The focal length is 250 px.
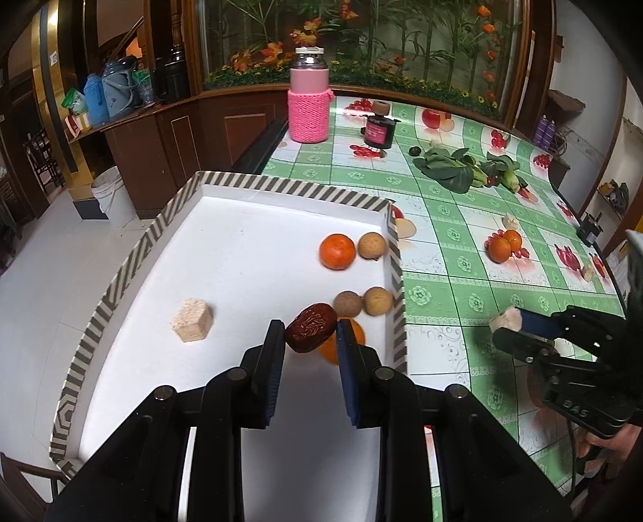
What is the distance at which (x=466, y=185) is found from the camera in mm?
346

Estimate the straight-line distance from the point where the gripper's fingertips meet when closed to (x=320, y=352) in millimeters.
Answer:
56

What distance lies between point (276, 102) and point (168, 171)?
27.93 inches

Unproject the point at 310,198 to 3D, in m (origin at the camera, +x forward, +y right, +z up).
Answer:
(0.265, 0.001, 0.071)

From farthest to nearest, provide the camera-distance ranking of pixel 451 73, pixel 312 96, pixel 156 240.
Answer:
pixel 451 73 > pixel 312 96 > pixel 156 240

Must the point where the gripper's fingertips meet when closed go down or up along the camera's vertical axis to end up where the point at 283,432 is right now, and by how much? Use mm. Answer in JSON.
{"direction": "down", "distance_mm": 77}

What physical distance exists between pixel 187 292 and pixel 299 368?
0.380ft

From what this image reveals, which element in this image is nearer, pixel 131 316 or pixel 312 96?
pixel 131 316

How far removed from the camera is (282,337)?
0.366 ft

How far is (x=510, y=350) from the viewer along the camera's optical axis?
13.2 cm

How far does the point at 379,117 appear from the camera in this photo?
1.309 ft

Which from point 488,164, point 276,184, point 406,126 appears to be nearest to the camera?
point 276,184

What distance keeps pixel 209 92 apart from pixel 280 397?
139.6cm

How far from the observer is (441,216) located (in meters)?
0.30

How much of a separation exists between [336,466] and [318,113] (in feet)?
1.57

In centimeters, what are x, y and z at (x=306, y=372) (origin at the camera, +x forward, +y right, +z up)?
(16.6, -0.2, -7.8)

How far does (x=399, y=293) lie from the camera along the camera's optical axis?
0.18 meters

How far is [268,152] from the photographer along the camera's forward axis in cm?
38.7

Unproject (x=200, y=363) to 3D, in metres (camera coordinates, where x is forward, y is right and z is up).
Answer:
(0.161, -0.081, -0.074)

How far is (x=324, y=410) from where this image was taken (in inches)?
5.82

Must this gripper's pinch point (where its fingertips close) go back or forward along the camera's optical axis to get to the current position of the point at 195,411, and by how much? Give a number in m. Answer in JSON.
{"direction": "back", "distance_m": 0.068}

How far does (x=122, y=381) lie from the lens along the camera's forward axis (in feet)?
0.45

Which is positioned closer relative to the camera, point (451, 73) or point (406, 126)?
point (406, 126)

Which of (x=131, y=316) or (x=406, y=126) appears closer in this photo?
(x=131, y=316)

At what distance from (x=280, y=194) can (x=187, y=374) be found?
20.3 cm

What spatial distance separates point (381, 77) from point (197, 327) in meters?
1.38

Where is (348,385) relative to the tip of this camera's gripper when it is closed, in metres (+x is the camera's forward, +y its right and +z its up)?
(-0.048, 0.014, -0.010)
